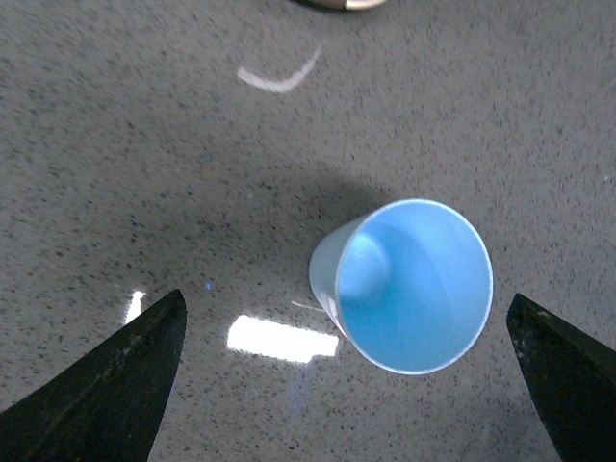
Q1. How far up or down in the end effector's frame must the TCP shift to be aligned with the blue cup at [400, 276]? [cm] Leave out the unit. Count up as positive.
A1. -7.4

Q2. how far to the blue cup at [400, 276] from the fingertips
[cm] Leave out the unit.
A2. 14.5

